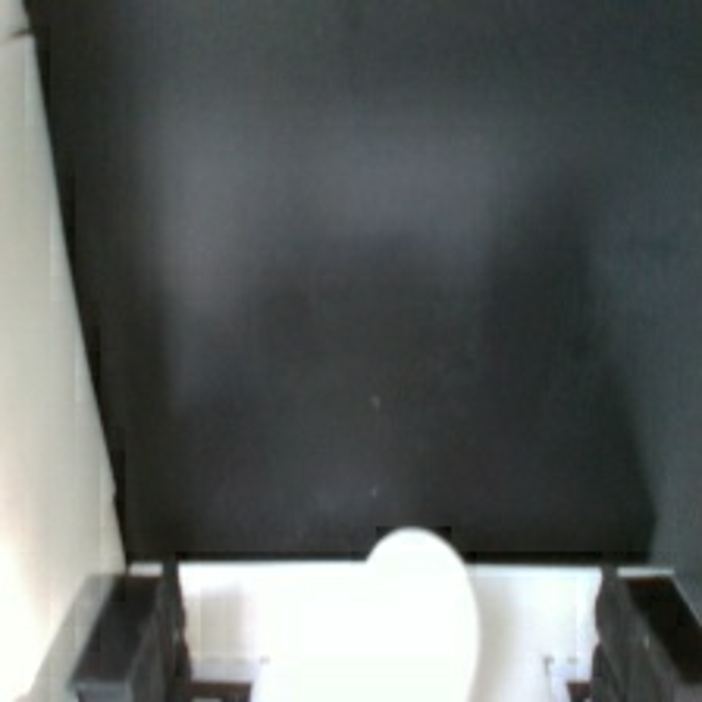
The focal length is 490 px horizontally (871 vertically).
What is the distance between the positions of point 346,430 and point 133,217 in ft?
0.146

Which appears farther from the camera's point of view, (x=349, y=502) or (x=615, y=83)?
(x=349, y=502)

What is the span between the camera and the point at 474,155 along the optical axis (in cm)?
8.4

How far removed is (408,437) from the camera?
99mm

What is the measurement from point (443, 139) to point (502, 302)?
0.021 metres

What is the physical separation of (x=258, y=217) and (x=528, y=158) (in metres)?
0.046

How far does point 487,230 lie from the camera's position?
0.286 feet

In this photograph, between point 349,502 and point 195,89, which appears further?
point 349,502

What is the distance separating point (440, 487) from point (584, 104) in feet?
0.158

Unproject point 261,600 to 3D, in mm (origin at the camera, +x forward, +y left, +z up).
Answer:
(91, 17, -26)

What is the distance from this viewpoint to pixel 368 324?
0.092 m

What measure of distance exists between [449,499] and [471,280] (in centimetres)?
2.8

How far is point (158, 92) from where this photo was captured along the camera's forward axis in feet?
0.265

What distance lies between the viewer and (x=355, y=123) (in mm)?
82

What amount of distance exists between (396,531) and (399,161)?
45 mm

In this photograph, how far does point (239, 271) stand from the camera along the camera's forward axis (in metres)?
0.089

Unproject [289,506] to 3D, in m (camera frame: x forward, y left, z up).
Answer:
(0.103, 0.014, -0.019)

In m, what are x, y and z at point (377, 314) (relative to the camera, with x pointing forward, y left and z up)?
(0.092, -0.004, 0.003)

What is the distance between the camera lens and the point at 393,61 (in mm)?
80

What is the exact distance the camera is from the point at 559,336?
9.3cm
